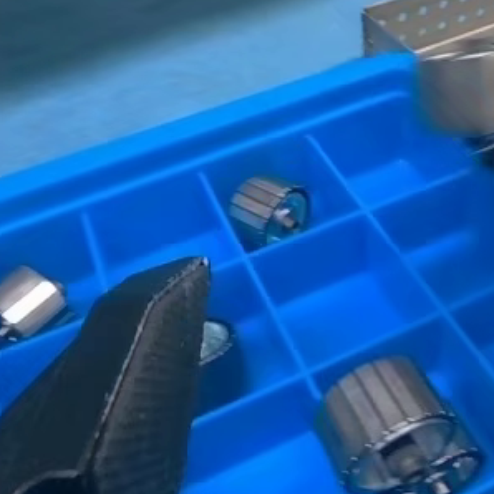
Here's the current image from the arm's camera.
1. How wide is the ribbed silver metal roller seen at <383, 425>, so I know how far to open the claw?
3.4 centimetres
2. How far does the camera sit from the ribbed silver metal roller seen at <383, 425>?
17.5 centimetres
